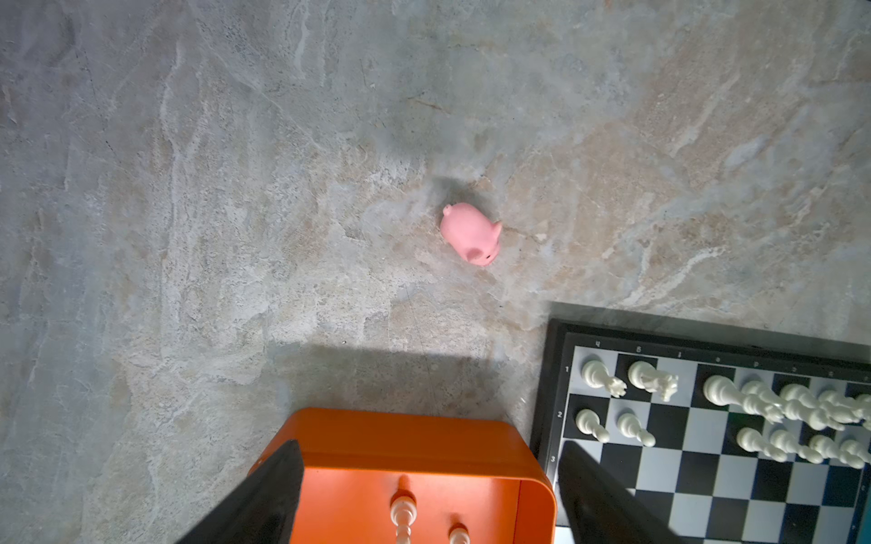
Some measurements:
**Does the pink pig toy at pixel <470, 233> sit on the left-hand side of the gripper in this picture?
a. Yes
b. No**
b. No

**How far left or right of the fingertips is the white pawn at pixel <630, 427>?
a. right: 14.5 cm
b. left: 14.5 cm**
a. right: 14.5 cm

**What is the two-direction offset between the gripper axis and the orange tray at pixel <470, 473>?
a. right: 2.5 cm; up: 8.4 cm
b. left: 2.5 cm; down: 8.4 cm
c. left: 2.5 cm; up: 8.4 cm
d. right: 2.5 cm; down: 8.4 cm**
d. right: 2.5 cm; down: 8.4 cm

**How big a vertical shift, in the tool frame, aims the gripper at the pink pig toy at pixel <470, 233>?
a. down: 2.3 cm
b. up: 2.3 cm**
b. up: 2.3 cm

**Going 6.7 cm along the direction the fingers point: short of the orange tray at pixel <470, 473> still?
a. No
b. Yes**
a. No

